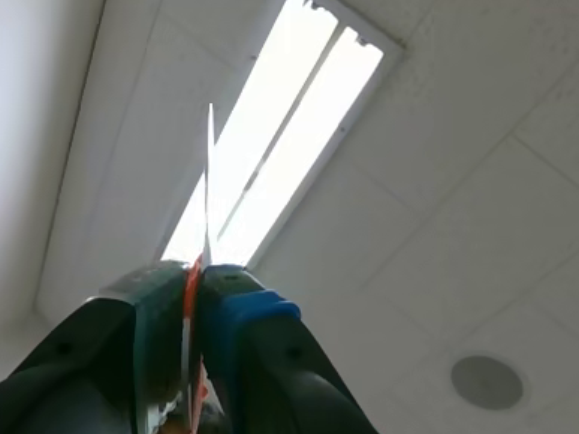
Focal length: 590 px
### At what distance from the camera does the ceiling lamp seen at (x=280, y=121) appear?
about 148 centimetres

### Report the point-to-point distance between pixel (x=302, y=234) and the ceiling lamp seen at (x=280, y=121).
about 32 centimetres

### how far away is pixel (x=302, y=234) from the camera in this shot
about 162 centimetres

### From the viewpoint of this shot, is pixel (x=488, y=295) under 340 centimetres away?
yes

### Estimate the distance from the camera to pixel (x=35, y=90).
about 152 centimetres

### How much distance separates the camera from pixel (x=358, y=349)?
about 172 centimetres

### Depth to pixel (x=331, y=313), please.
about 170 centimetres

